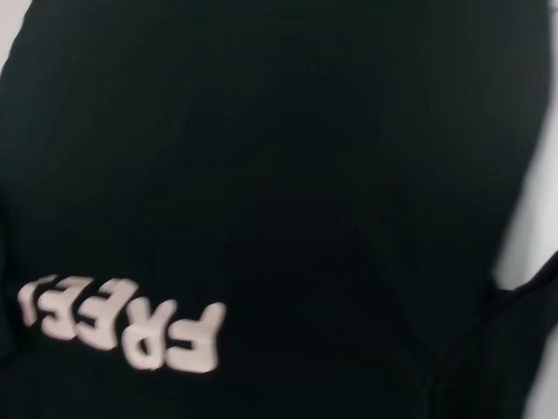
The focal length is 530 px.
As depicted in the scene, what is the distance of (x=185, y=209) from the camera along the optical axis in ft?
1.262

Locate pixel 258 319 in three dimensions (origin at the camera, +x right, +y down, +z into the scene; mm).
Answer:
(-16, 66, 321)

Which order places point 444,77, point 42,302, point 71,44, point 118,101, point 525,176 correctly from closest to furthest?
point 525,176
point 444,77
point 42,302
point 118,101
point 71,44

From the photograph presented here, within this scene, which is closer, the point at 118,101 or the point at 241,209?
the point at 241,209

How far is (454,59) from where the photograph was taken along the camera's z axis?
1.109 ft

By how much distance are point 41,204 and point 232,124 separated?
0.188 metres

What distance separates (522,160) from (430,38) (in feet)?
0.364

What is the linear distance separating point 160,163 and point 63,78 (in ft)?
0.618

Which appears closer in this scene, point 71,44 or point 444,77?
point 444,77

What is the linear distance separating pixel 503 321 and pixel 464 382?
3.6cm

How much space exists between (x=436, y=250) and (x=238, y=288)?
0.409 ft

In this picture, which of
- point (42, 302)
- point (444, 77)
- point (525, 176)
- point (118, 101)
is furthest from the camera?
point (118, 101)

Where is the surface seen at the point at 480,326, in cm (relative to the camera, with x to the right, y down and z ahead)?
(9.8, 5.7, 26.5)

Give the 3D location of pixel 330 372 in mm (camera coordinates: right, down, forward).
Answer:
(25, 88, 290)

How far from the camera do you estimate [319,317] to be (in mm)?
305

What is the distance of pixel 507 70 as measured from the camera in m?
0.319

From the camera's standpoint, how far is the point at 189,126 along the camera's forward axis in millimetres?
421

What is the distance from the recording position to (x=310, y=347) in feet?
0.983

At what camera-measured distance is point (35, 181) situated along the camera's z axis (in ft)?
1.558

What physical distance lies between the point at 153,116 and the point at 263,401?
0.842ft

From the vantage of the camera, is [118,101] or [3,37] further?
[3,37]

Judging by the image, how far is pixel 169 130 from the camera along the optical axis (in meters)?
0.429

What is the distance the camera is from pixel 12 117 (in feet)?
1.754
